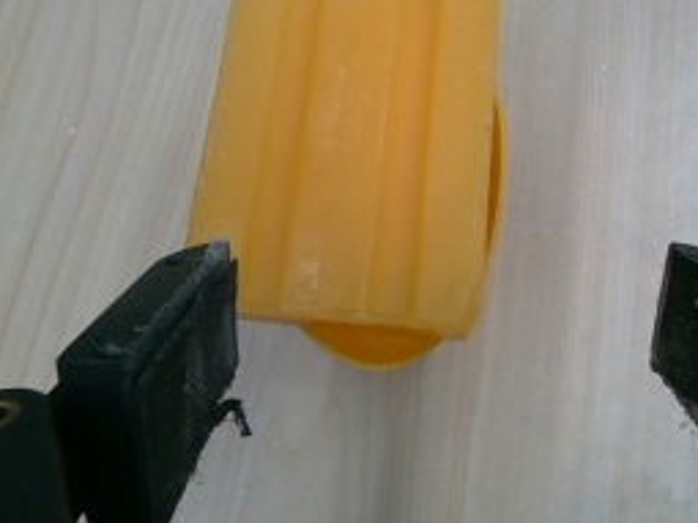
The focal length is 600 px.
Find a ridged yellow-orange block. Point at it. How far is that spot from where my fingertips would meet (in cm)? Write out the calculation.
Where the fingertips would meet: pixel (445, 280), depth ~ 11.4 cm
Ridged yellow-orange block: pixel (343, 182), depth ~ 14.0 cm
Ahead = object depth - fingertip depth = 14.0 - 11.4 = 2.6 cm
Right of the fingertips ~ -2.2 cm
Down from the fingertips ~ -2.1 cm
Distance = sqrt(ahead**2 + right**2 + down**2) = sqrt(2.6**2 + (-2.2)**2 + (-2.1)**2) = 4.0 cm
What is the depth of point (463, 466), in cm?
20.1
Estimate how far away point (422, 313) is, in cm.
13.1
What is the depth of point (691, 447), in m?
0.196
